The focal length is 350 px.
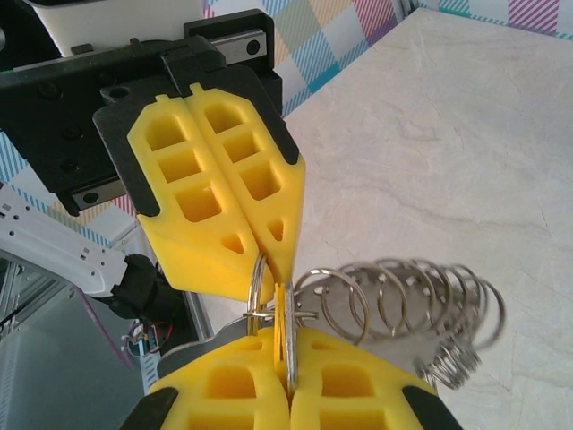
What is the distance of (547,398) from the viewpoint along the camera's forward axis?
0.324 metres

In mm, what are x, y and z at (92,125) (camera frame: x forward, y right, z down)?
(118, -64, -30)

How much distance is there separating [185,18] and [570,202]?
1.524 ft

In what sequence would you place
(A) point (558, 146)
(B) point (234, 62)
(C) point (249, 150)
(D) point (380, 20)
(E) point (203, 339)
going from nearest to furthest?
(C) point (249, 150) → (B) point (234, 62) → (A) point (558, 146) → (E) point (203, 339) → (D) point (380, 20)

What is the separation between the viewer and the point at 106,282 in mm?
492

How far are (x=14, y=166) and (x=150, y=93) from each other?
0.737 metres

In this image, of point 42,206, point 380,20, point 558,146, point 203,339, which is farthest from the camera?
point 380,20

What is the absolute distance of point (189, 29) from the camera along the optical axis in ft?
0.412

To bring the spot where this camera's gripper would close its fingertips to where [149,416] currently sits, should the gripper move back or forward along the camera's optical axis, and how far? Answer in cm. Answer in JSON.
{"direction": "back", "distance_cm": 3.6}

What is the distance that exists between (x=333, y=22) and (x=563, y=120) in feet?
1.650

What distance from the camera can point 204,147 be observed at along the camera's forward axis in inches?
3.93

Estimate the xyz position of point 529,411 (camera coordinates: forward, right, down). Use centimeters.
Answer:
(32.4, 23.0, 18.2)

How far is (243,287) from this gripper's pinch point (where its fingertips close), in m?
0.020

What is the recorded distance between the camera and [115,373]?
0.611m

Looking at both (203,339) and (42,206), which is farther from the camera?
(42,206)

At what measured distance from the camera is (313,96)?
769mm

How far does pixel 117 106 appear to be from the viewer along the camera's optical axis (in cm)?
10.1

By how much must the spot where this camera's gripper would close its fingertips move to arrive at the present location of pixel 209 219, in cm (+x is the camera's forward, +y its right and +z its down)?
(0.0, -2.1, -3.4)

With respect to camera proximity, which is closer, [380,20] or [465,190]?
[465,190]

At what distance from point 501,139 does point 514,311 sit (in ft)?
0.814

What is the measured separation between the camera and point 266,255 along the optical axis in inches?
3.69

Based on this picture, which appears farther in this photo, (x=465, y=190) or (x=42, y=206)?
(x=42, y=206)

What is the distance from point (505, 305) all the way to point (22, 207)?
560mm

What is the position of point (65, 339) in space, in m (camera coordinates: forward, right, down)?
(0.733, -0.455, 0.260)

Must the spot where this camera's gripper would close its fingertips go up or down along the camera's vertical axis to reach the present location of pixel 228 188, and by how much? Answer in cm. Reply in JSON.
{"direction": "up", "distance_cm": 4.3}

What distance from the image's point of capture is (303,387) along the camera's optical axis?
6.4cm

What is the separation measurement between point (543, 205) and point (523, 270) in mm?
89
